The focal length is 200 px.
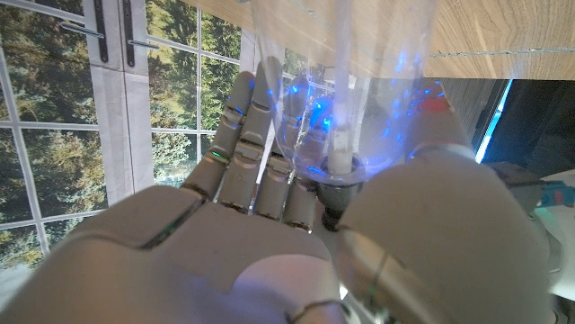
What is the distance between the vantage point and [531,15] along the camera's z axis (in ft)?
0.889

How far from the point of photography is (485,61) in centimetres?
42.5

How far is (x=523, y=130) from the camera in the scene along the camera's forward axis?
1.135 metres

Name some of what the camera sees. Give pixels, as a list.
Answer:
- bottle (359,72)

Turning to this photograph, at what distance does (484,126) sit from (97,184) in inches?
75.21

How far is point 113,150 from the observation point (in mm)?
485

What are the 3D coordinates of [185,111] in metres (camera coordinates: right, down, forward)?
(-0.289, -0.147, 0.551)

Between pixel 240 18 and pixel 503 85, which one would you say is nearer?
pixel 240 18

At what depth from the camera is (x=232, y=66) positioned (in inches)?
23.33

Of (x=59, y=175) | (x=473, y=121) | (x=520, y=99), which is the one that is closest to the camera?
(x=59, y=175)

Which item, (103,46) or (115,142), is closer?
(103,46)

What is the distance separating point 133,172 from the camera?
521 millimetres

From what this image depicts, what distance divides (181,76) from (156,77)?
2.15 inches

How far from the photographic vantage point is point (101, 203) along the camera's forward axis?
19.78 inches

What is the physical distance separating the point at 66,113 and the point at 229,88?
0.357 meters

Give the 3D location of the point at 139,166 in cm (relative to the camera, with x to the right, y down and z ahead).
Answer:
(-39.5, -0.5, 52.6)

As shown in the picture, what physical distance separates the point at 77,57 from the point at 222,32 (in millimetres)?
314

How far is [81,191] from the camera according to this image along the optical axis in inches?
18.59
